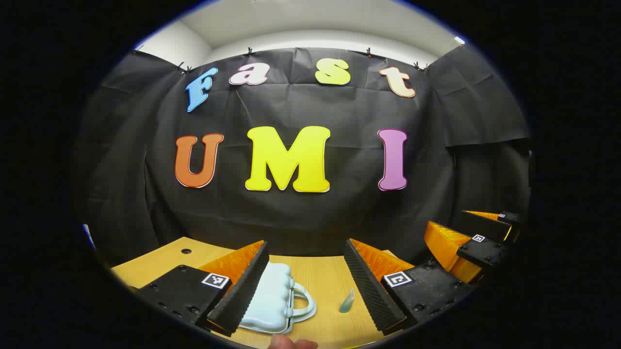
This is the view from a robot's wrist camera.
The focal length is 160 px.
Prompt: Which one is deeper in the image, point 386,93 or the wooden table @ 325,276? Reply in plain English.
Response: In this photo, of the wooden table @ 325,276 and point 386,93, the more distant one is point 386,93.

Prompt: Find the depth of point 334,131. Reply in plain English.
Response: The distance between the lens and point 334,131 is 599 mm.

Prompt: quick q: point 343,170 under 980 mm from the cam? (Y/N)
Response: Y

Prompt: Camera-to-point 367,106 range? Reply in plain English.
Response: The distance between the lens and point 367,106 is 610 mm.

